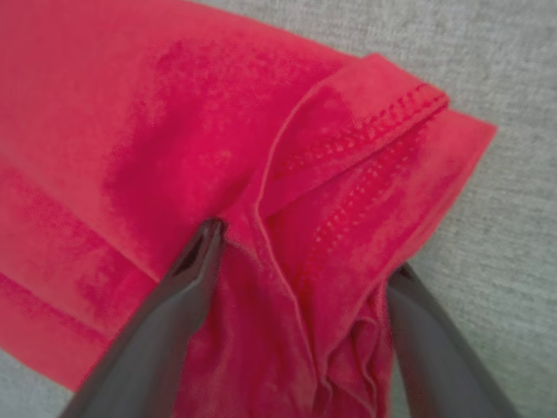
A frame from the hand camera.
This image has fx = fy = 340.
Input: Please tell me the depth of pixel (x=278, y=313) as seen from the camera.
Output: 99 mm
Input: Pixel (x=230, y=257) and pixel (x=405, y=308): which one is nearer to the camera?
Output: Pixel (x=405, y=308)
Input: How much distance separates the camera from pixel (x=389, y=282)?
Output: 85 mm
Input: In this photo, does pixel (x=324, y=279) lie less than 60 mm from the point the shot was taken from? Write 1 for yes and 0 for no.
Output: 0
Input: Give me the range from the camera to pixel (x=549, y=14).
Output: 74 mm
